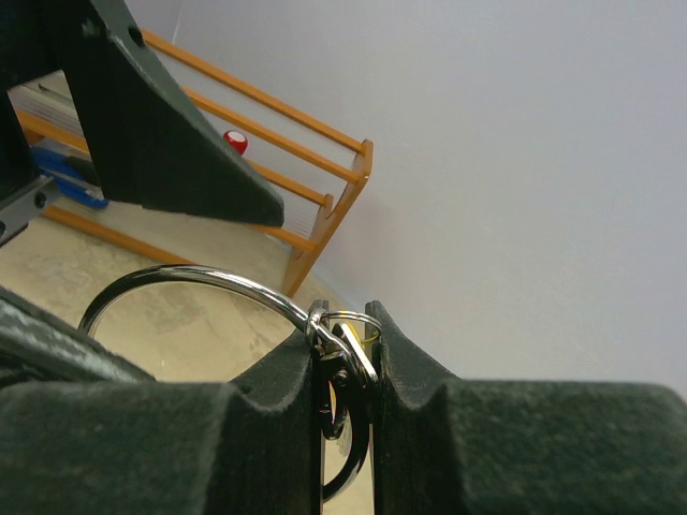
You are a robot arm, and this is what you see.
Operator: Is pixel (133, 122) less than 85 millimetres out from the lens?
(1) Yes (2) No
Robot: (2) No
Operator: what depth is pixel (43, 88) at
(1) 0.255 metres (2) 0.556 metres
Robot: (2) 0.556 metres
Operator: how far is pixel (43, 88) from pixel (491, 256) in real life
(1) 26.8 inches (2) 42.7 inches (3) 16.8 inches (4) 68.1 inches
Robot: (1) 26.8 inches
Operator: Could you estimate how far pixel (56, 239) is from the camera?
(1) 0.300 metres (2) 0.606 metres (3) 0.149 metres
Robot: (2) 0.606 metres
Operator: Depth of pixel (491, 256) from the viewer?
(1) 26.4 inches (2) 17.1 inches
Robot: (1) 26.4 inches
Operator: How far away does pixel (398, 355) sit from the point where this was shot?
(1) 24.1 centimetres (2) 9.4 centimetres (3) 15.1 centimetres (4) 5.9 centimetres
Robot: (2) 9.4 centimetres
